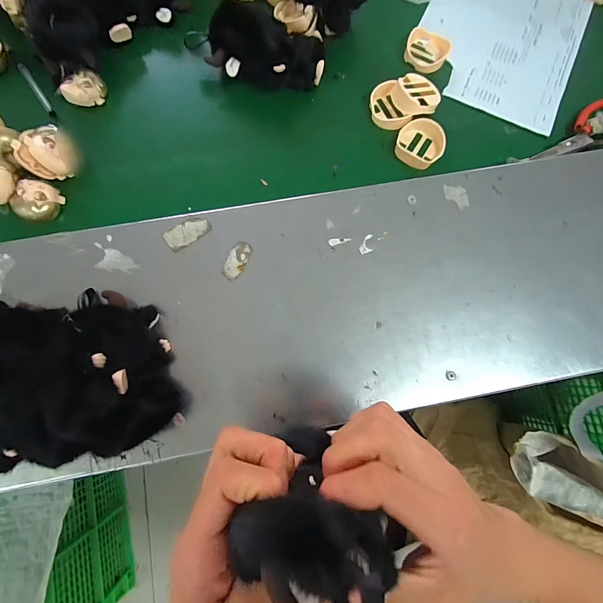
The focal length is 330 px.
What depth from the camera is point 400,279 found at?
347 millimetres

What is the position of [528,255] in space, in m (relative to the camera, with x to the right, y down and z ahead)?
(0.244, -0.049, 0.357)

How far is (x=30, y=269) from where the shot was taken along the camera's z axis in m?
0.340

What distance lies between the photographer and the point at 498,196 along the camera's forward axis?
1.217 ft

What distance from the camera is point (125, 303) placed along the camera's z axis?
1.041 feet

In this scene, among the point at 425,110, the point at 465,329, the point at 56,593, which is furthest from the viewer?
the point at 56,593

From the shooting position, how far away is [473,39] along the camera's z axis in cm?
44.9

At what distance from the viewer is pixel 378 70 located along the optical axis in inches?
16.91

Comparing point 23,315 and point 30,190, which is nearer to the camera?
point 23,315

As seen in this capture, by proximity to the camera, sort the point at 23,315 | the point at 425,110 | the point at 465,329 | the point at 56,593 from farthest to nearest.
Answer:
the point at 56,593 → the point at 425,110 → the point at 465,329 → the point at 23,315

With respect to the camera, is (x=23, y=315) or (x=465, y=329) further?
(x=465, y=329)

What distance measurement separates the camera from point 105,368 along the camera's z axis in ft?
0.916

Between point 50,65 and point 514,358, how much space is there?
60.3 cm

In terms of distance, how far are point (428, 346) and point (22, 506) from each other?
0.599 metres

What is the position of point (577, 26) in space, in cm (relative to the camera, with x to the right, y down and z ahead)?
(37.9, -37.8, 45.7)

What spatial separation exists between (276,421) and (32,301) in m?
0.269

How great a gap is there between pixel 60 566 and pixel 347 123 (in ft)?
3.088

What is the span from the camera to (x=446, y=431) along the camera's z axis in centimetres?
82.4

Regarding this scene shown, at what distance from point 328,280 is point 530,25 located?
18.49 inches

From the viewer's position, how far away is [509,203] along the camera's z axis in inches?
14.50

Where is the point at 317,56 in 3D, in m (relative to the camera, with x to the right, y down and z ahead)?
(0.020, -0.298, 0.404)

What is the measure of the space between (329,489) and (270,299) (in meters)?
0.202

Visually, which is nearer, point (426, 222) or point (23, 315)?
point (23, 315)
